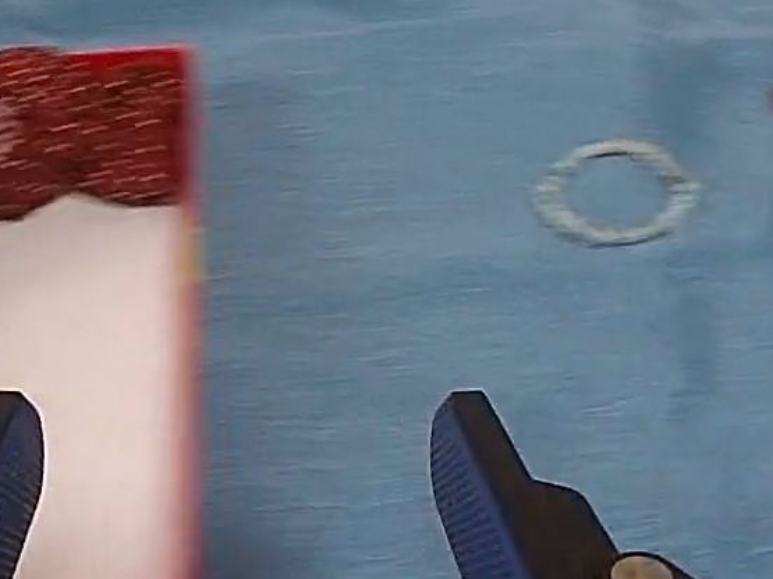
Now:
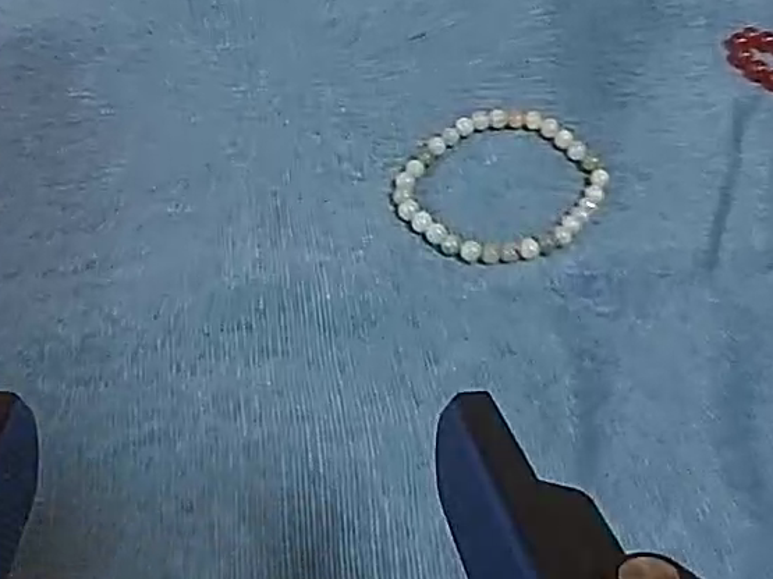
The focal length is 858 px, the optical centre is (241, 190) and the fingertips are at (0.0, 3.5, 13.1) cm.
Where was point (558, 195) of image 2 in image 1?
[656, 201]
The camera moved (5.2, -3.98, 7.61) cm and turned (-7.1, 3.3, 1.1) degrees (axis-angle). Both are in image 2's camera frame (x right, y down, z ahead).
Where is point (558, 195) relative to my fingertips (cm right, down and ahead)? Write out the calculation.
Match in image 1: (656, 201)
Lens distortion: noticeable, but triangulation still works here
Corrected for the turn = (656, 201) rotated by (7.1, -3.3, -1.1) degrees = (598, 88)
Disparity in y = 88 − 195 = -107 px
Pixels from centre = 88 − 190 = -102 px
Depth = (focal length × move down − pixels from centre × move ahead) ÷ disparity = (858 × (-3.98) − (-102) × 7.61) ÷ (-107) = (-3414.84 − (-776.22)) ÷ (-107) = -2638.62 ÷ (-107) = 24.7 cm
Right of the camera ≈ 9.6 cm
Down from the camera ≈ 0.2 cm
From the fingertips = (right, down, depth) − fingertips = (9.6, 0.2, 24.7) − (0.0, 3.5, 13.1) = (9.6, -3.3, 11.6) cm
Between the fingers? no
